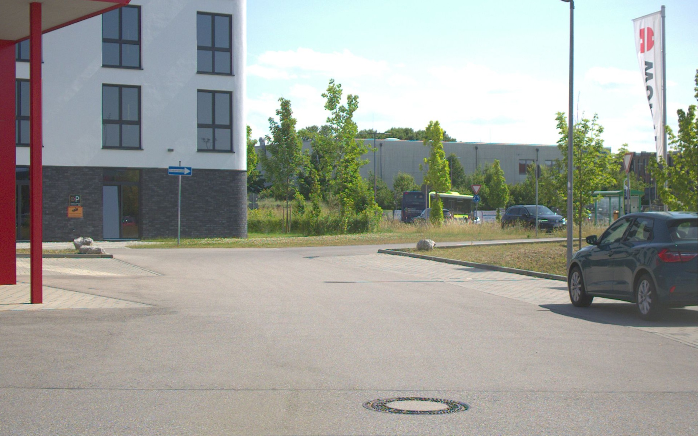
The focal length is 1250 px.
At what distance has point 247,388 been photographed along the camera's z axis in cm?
992

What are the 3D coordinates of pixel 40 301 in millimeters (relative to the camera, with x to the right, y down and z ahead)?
(-4158, 1192, 16945)

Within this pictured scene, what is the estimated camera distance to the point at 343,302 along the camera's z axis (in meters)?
18.0

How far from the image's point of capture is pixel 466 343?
13.0 metres

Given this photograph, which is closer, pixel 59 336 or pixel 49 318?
pixel 59 336

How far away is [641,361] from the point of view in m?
11.9

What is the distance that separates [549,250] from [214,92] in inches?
731

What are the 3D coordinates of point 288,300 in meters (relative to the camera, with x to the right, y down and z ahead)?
(-0.85, 1.27, 18.30)

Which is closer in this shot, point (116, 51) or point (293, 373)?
point (293, 373)

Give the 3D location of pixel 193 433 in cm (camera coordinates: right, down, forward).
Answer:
(-99, 141, 801)

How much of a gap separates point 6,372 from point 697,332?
8180 millimetres

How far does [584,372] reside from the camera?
10.9 meters

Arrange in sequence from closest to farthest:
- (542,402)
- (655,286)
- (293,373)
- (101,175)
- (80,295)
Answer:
(542,402), (293,373), (655,286), (80,295), (101,175)

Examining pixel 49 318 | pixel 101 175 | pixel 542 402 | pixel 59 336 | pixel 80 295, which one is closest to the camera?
pixel 542 402

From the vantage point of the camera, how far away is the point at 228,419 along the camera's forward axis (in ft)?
28.0

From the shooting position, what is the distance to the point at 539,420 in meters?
8.74

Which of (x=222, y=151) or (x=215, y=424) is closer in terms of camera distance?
(x=215, y=424)

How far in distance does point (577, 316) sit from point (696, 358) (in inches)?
180

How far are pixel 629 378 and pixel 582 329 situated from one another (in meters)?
4.09

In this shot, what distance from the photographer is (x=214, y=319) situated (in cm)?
1502

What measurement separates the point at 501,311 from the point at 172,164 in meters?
34.3

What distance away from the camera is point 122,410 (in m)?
8.90

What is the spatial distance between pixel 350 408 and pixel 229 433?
121cm
